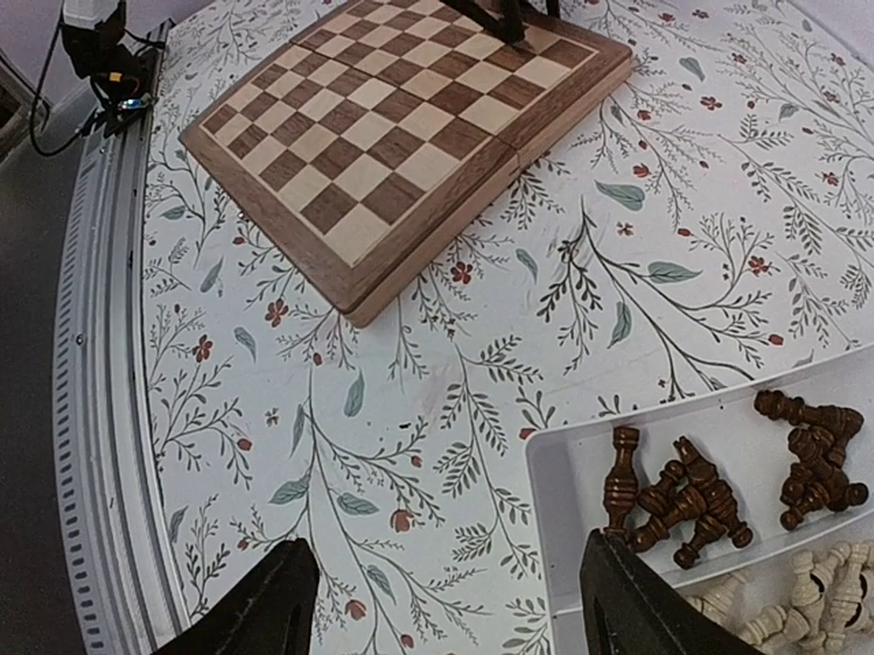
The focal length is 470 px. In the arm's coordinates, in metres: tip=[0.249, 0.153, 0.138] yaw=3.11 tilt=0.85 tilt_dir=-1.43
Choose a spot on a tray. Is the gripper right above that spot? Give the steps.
Tray: pixel (560, 464)
Spot straight below the gripper: (497, 532)
Offset right in the picture ≈ 0.033 m
Offset up in the picture ≈ 0.032 m
Picture right, in the arm's axes = (cos(yaw), sin(yaw)) = (cos(3.11), sin(3.11)) = (-1.000, 0.032)
Picture up, in the arm's axes = (-sin(yaw), cos(yaw)) = (-0.032, -1.000)
Move = offset right * picture right + offset up * picture up = 0.033 * (-1.000, 0.032) + 0.032 * (-0.032, -1.000) = (-0.034, -0.031) m
Goal = tip + move = (0.249, 0.153) + (-0.034, -0.031) = (0.215, 0.122) m
Length of the move = sqrt((-0.034)^2 + (-0.031)^2) = 0.046 m
Lined up (within 0.02 m)? 0.046 >= 0.02, so no
